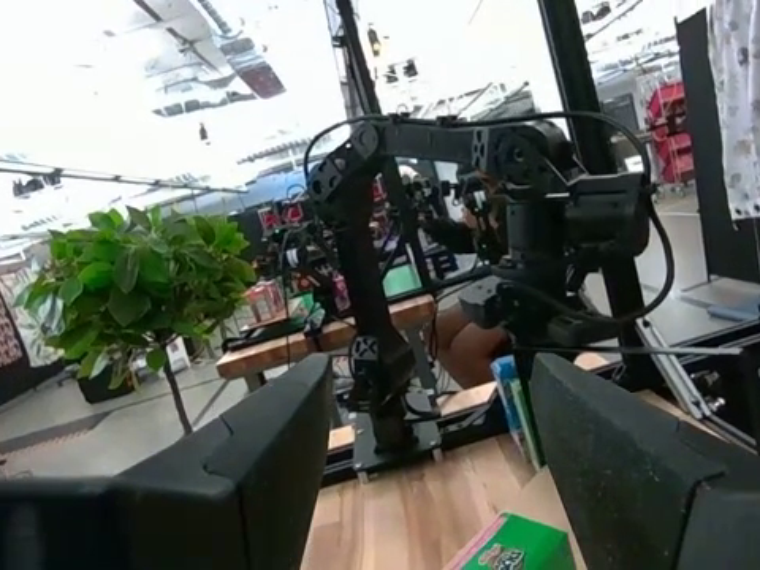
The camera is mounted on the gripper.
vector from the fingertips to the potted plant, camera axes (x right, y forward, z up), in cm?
-24.2, 37.4, 3.1

